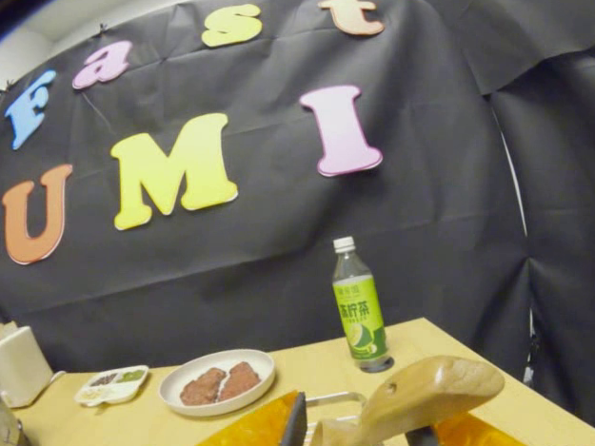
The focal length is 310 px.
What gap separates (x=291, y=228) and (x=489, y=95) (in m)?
0.729

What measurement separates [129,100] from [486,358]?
4.571 ft

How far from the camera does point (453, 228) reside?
0.713 metres

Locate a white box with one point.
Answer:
[14,363]

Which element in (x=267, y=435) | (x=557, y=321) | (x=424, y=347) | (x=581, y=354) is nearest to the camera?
(x=267, y=435)

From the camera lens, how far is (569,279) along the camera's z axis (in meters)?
0.540

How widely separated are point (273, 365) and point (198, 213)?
48.0 centimetres

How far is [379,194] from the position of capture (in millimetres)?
742

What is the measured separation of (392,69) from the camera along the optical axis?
0.764 meters

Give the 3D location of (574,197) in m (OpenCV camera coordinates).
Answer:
(0.640, -0.112, 0.506)

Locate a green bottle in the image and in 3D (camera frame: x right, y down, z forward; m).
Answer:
(361, 322), at (0.089, 0.160, 0.407)

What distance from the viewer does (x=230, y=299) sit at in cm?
72.7

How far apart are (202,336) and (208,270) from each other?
0.625 ft

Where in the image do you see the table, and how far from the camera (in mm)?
(550, 425), 143 mm

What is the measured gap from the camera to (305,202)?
74.3cm

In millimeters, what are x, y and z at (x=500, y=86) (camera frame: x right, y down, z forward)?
(534, -483, 650)

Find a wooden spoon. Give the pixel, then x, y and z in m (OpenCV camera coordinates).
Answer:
(408, 397), at (0.034, 0.063, 0.078)

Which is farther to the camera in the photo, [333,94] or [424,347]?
[333,94]

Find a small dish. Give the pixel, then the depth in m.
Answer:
(114, 384), 0.441 m

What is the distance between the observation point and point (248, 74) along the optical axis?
800 mm

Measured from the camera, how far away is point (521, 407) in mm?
189

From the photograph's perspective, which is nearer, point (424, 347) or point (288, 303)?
point (424, 347)
